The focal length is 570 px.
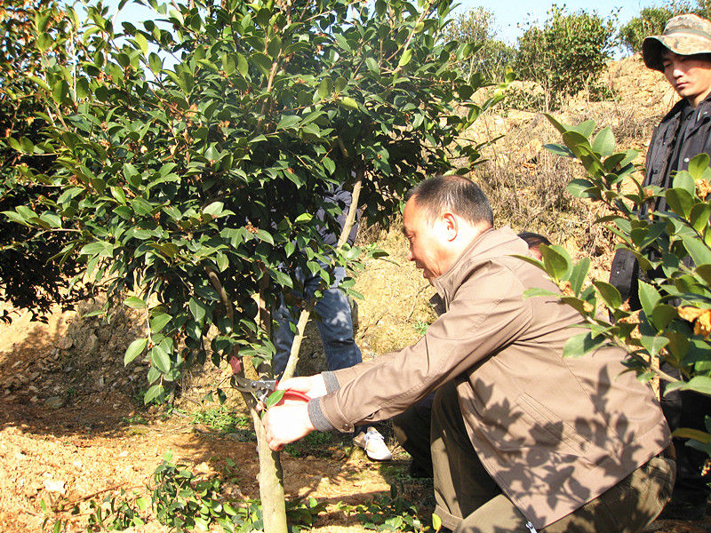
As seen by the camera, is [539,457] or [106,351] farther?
[106,351]

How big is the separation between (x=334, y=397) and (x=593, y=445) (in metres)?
0.89

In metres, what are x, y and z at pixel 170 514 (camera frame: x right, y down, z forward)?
(-0.83, 1.11, 2.54)

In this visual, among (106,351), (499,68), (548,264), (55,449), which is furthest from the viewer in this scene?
(499,68)

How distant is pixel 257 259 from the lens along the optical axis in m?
2.14

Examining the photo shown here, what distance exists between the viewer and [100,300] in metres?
6.93

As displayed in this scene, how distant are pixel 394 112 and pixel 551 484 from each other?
1497 millimetres

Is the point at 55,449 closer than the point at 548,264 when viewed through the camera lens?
No

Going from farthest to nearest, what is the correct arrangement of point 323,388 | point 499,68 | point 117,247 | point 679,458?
point 499,68 → point 679,458 → point 323,388 → point 117,247

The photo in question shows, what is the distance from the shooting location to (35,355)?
20.4 ft

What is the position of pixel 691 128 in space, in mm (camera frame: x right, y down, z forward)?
(1589, -654, 2682)

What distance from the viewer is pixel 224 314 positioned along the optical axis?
2.25 metres

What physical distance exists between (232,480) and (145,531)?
63cm

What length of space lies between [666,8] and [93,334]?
12.3 m

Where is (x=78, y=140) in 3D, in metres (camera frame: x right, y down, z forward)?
(-0.89, -0.40, 1.82)

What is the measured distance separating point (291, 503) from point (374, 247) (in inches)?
54.0

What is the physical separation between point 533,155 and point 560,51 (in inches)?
121

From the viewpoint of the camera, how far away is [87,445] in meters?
3.79

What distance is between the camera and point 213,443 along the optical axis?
391 cm

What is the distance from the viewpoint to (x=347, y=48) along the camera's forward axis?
2.00 m

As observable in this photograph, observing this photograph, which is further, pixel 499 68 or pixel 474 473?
pixel 499 68

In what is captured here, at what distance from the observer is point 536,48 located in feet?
31.4

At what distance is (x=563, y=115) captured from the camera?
8.21 m
